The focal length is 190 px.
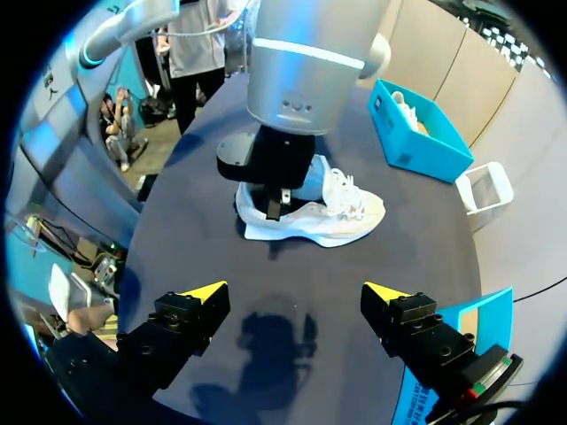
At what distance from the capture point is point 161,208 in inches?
14.28

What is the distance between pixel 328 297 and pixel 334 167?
309 mm

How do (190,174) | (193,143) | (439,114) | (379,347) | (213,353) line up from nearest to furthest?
(213,353), (379,347), (190,174), (193,143), (439,114)

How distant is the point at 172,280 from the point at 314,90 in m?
0.385

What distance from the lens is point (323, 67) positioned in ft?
0.319

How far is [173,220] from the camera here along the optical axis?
0.353 m

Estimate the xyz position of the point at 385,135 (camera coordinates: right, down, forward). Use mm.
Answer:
(280, -256, 496)

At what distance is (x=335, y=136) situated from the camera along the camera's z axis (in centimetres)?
51.3

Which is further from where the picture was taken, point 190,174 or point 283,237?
point 190,174

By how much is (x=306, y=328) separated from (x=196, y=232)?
0.287 m

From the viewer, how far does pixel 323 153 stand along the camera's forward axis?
474 millimetres

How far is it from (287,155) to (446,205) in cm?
54.4

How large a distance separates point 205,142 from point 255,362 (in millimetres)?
558

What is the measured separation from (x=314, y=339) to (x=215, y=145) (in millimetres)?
524

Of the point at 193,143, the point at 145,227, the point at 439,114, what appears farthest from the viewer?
the point at 439,114

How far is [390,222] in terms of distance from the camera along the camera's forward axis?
1.304 ft

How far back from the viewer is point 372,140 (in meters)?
0.529

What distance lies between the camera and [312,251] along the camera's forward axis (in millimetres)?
353

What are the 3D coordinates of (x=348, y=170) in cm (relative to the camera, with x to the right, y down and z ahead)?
(13.4, -12.1, 45.5)

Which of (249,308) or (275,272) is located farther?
(275,272)

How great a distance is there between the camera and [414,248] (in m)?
0.373

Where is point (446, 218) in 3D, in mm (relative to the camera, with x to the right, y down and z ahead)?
(445, 2, 423)

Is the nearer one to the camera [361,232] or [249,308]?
[249,308]
